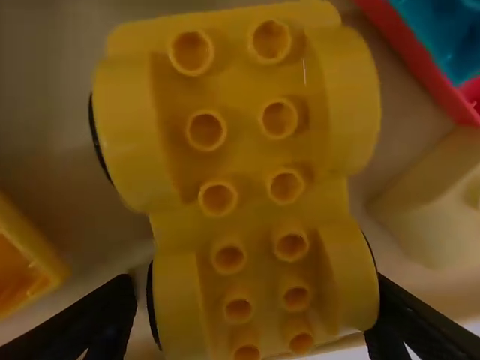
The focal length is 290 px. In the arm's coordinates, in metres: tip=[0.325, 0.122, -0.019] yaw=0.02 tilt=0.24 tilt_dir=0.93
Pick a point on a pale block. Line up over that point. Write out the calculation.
Pale block: pixel (431, 206)
Where the gripper would land: (247, 289)
Offset right in the picture ≈ 0.054 m
Offset up in the picture ≈ 0.029 m
Picture right, in the arm's axes = (cos(yaw), sin(yaw)) = (cos(0.02), sin(0.02)) = (1.000, 0.020)
Picture up, in the arm's axes = (-sin(yaw), cos(yaw)) = (-0.020, 1.000)
Move = offset right × picture right + offset up × picture up = 0.054 × (1.000, 0.020) + 0.029 × (-0.020, 1.000) = (0.053, 0.030) m
Target = tip + move = (0.325, 0.122) + (0.053, 0.030) = (0.378, 0.152) m
Length of the move = √(0.053² + 0.030²) = 0.061 m
Lined up already (within 0.02 m)? 0.061 ≥ 0.02, so no
